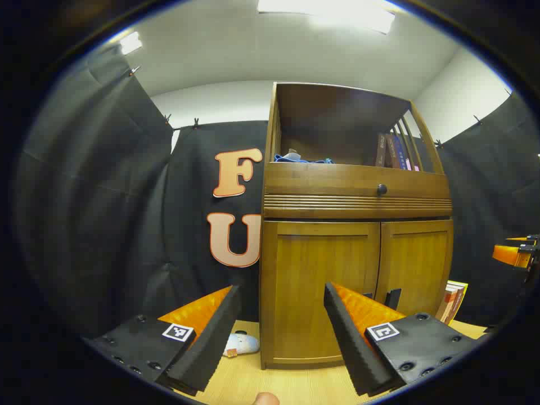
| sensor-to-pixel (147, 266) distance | 68 cm. |
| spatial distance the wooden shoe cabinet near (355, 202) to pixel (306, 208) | 11 cm. |
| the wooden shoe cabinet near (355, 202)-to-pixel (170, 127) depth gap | 62 cm. |
